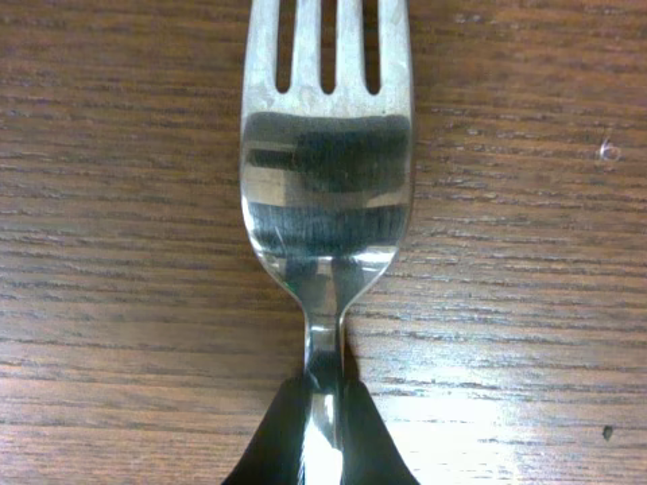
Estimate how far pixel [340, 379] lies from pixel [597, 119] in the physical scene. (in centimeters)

7.1 centimeters.

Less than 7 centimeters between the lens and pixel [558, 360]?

Nope.

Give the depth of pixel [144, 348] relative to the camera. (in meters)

0.094 meters.

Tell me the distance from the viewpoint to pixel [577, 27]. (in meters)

0.075 meters.

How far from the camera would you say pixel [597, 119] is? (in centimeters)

8.0 centimeters.

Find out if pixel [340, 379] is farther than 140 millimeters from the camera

Nope.

